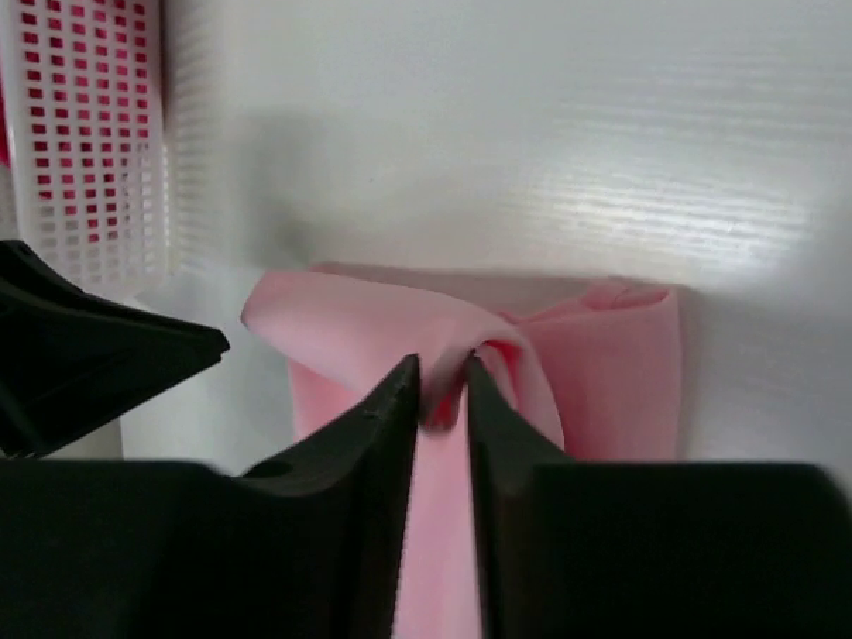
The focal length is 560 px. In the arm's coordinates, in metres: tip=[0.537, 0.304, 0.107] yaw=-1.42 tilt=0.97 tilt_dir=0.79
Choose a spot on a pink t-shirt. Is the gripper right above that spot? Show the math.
Pink t-shirt: at (607, 357)
Spot straight below the gripper: (444, 366)
Gap right in the image ~ 0.017 m
Gap up in the image ~ -0.007 m
Image right, in the arm's axes = (cos(yaw), sin(yaw)) = (cos(-1.42), sin(-1.42)) = (0.150, -0.989)
Image up, in the arm's axes = (-sin(yaw), cos(yaw)) = (0.989, 0.150)
Move = gap right * image right + gap up * image up = 0.017 * (0.150, -0.989) + (-0.007) * (0.989, 0.150) = (-0.004, -0.018) m
Goal = tip + move = (0.537, 0.304) + (-0.004, -0.018) = (0.533, 0.286) m
Length of the move = sqrt((-0.004)**2 + (-0.018)**2) = 0.018 m
Lined up (within 0.02 m)? 0.018 < 0.02, so yes
